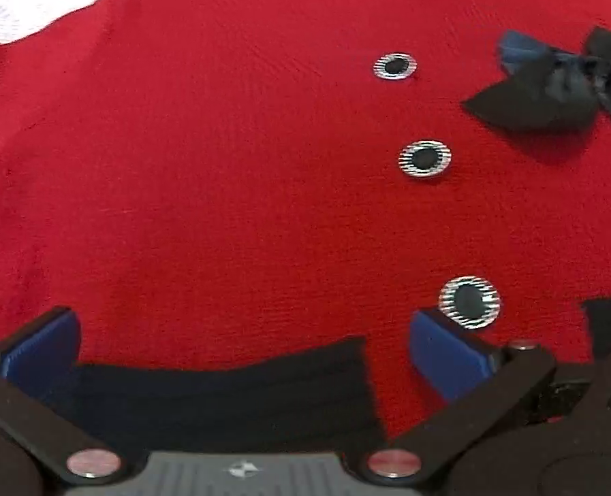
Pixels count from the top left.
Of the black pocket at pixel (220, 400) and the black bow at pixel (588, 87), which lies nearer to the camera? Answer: The black pocket
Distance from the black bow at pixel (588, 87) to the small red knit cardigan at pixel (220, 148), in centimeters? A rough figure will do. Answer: Approximately 21 cm
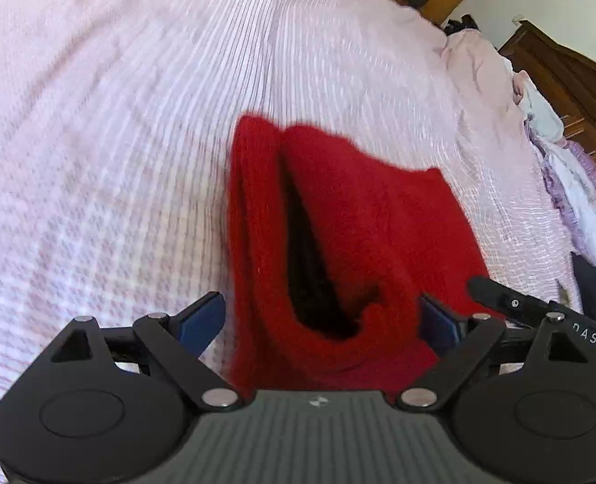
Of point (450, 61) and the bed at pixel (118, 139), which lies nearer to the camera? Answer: The bed at pixel (118, 139)
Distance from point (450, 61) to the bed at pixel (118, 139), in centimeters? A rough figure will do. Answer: Approximately 122 cm
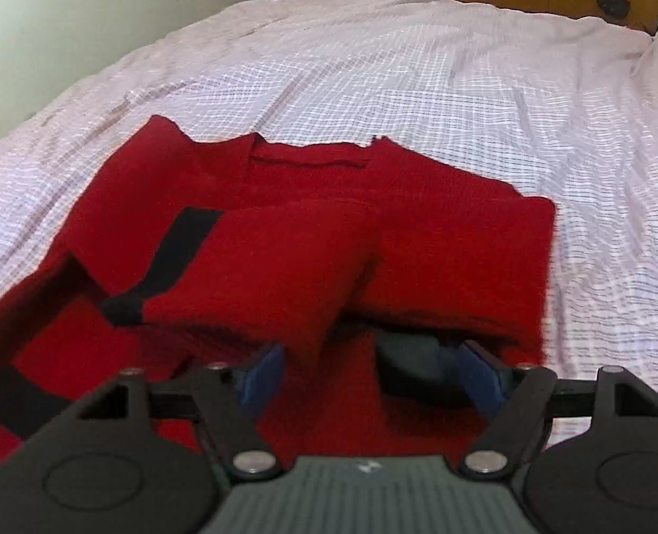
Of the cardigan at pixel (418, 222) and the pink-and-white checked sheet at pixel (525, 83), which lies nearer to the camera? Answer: The cardigan
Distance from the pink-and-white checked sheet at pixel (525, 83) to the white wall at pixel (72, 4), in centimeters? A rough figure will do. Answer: Approximately 198 cm
